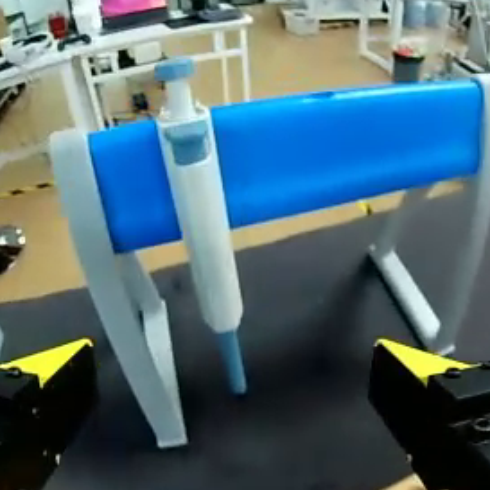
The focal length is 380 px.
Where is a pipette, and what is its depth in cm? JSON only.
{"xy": [203, 225], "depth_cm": 18.1}
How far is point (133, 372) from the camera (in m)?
0.244
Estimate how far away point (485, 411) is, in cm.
5.7
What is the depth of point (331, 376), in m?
0.343
